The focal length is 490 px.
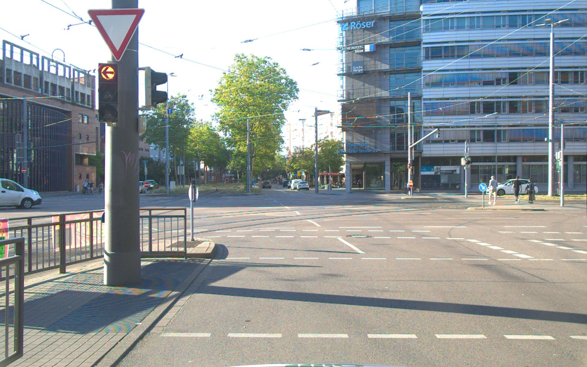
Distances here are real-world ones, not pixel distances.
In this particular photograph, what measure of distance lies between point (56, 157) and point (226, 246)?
71.0m

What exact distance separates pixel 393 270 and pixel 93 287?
4895 millimetres

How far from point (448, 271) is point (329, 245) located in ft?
12.8

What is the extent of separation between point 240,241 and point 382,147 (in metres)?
51.9

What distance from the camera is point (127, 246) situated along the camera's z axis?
7.29m

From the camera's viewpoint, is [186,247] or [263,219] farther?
[263,219]

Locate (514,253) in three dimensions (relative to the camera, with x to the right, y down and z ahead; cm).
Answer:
(482, 156, 1103)

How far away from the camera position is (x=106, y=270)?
337 inches

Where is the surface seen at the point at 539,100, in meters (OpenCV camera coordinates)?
(28.93, -9.16, 59.21)

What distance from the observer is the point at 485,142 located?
59.5 metres

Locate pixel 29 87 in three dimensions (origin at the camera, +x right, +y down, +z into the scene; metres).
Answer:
(-40.90, -13.44, 75.14)

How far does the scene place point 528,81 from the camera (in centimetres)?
5912

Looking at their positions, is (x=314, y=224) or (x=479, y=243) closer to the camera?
(x=479, y=243)

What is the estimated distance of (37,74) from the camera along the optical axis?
74.3 metres

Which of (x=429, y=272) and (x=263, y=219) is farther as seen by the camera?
(x=263, y=219)

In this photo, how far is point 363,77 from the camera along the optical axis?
206ft

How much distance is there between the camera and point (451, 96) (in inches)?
2360

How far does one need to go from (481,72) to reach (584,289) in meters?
56.9

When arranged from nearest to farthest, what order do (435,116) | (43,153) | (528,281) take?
(528,281)
(435,116)
(43,153)

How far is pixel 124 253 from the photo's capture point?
7.28 metres

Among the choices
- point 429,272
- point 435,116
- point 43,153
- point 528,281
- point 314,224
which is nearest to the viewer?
point 528,281

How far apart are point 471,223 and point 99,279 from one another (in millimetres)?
14199

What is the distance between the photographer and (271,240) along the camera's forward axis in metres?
13.0
